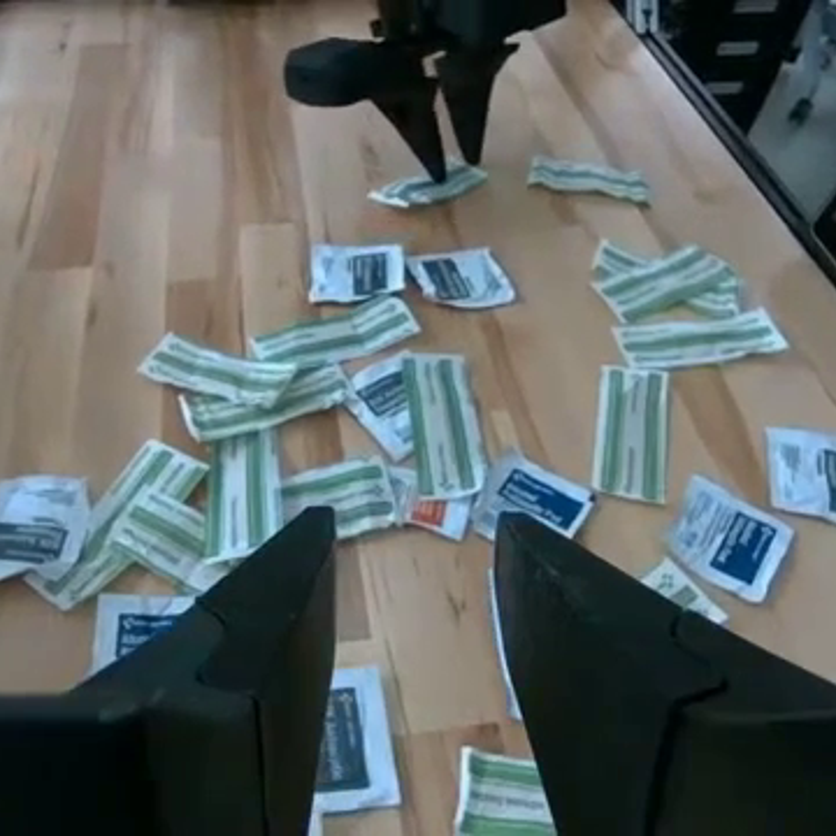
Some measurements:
**From the camera's view, would pushing the green-and-white bandage strip at (354,335) on its right side make it slide toward the white packet at (725,537)?**
no

**Of the green-and-white bandage strip at (354,335) or the white packet at (725,537), which one would someone be wrong to call the one on the right in this photo?**
the green-and-white bandage strip

